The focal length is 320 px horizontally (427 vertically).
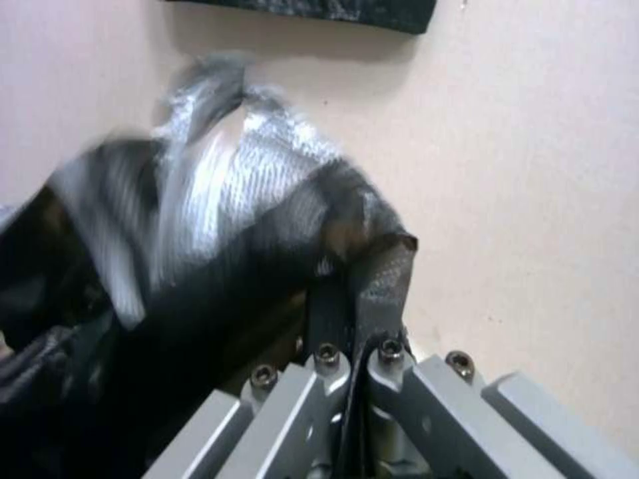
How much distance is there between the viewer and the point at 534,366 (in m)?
0.454

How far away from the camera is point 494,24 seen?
0.331 meters

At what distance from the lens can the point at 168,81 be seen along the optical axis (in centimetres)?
41.9

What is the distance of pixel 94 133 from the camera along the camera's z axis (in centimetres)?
46.2

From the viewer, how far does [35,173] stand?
0.504 m
